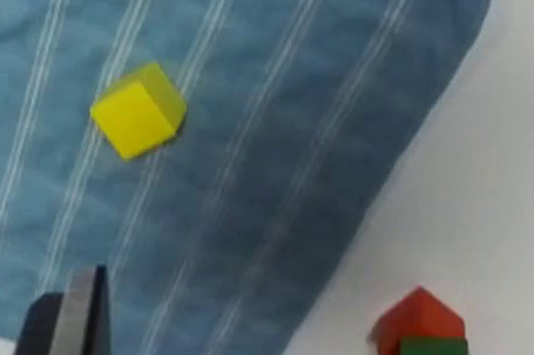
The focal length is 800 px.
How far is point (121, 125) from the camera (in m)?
0.609
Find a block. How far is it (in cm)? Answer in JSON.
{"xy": [137, 111], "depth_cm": 59.9}
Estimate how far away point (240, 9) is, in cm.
58.5
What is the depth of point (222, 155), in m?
0.647
